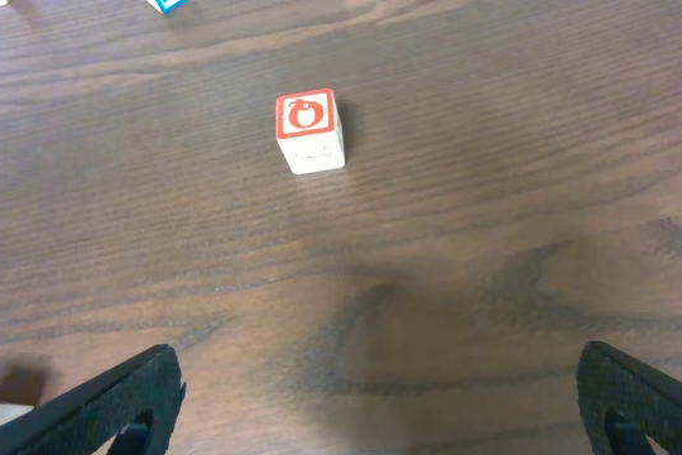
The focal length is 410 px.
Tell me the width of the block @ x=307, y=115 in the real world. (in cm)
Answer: 3.2 cm
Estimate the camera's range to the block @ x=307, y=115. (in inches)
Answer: 8.1 in
